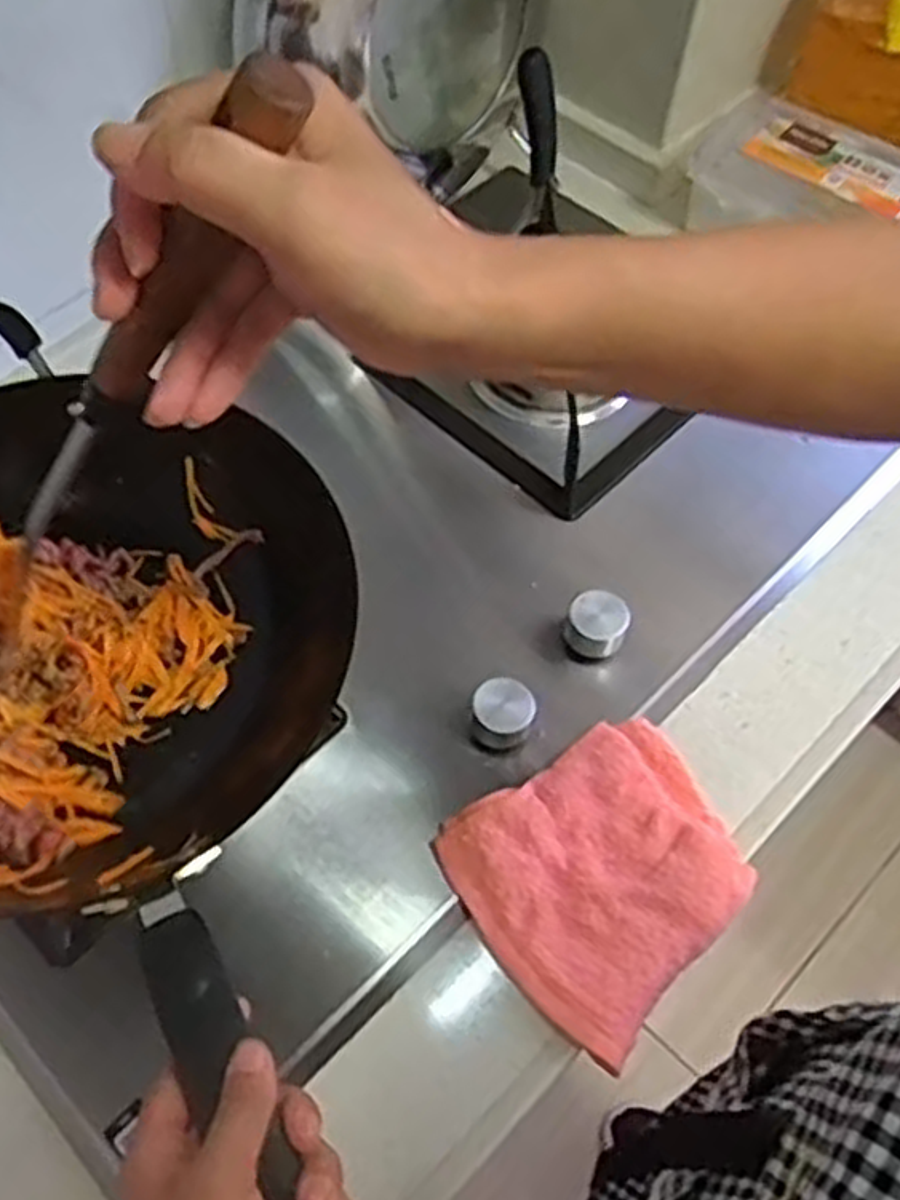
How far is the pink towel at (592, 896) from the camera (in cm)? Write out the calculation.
Endpoints: (461, 811), (622, 1068)
Physical span ~ 17.1 cm
Span in pixels = sqrt((622 - 461)**2 + (1068 - 811)**2) = 303 px
Focal length ~ 1070 px
Depth = focal length * physical span / span in pixels = 1070 * 17.1 / 303 = 60.4 cm
